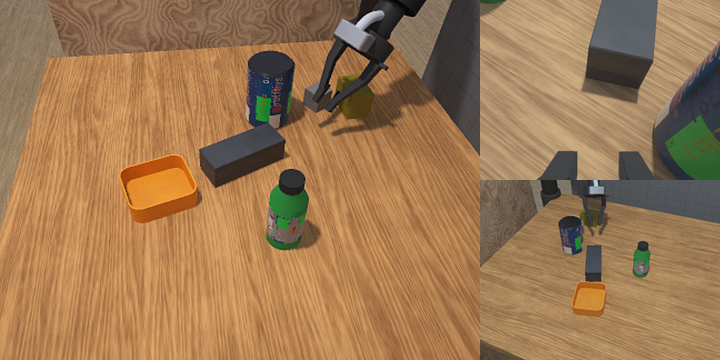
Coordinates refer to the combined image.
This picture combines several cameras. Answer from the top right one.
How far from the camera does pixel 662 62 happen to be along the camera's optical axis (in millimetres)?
211

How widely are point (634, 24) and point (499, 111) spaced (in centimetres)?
12.3

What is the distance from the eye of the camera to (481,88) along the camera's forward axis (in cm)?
17.5

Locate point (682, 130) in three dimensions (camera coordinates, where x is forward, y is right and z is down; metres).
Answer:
(0.127, 0.047, 0.023)

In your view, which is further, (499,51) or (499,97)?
(499,51)

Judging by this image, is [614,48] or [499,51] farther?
[499,51]

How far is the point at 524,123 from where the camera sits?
0.543ft

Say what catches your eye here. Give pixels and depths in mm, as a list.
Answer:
- block [623,42]: 161 mm

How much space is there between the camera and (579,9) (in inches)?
9.19

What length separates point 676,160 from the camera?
0.464 feet

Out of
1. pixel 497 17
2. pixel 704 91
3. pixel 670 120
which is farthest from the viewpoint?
pixel 497 17

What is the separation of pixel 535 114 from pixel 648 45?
0.329 ft

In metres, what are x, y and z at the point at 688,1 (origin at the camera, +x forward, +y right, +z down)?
(0.263, 0.105, -0.106)

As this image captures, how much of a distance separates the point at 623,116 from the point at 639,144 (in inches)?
0.99

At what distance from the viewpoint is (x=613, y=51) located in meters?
0.16

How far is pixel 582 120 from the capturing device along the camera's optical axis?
0.17 m

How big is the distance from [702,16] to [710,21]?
0.01 meters

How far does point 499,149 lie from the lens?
6.06 inches
